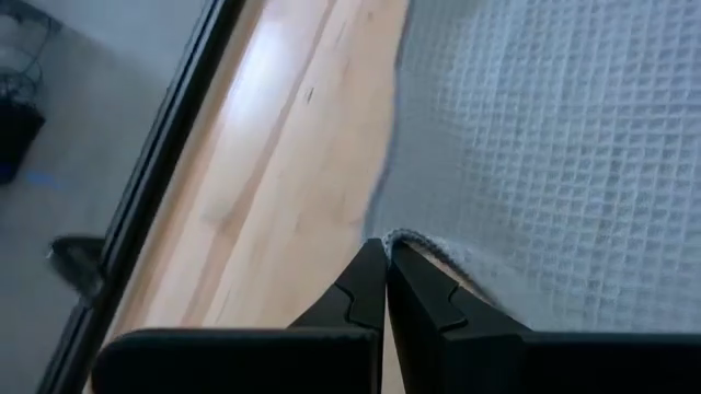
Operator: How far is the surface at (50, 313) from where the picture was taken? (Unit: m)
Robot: Estimated at 1.783 m.
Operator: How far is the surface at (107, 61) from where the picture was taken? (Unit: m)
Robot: Estimated at 1.967 m.
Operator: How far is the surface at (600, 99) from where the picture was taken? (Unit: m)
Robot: Estimated at 0.181 m.
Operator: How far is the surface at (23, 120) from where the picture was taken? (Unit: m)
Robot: Estimated at 2.114 m.
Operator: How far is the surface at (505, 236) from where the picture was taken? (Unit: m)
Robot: Estimated at 0.186 m.
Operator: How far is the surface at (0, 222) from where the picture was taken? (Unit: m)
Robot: Estimated at 2.146 m.
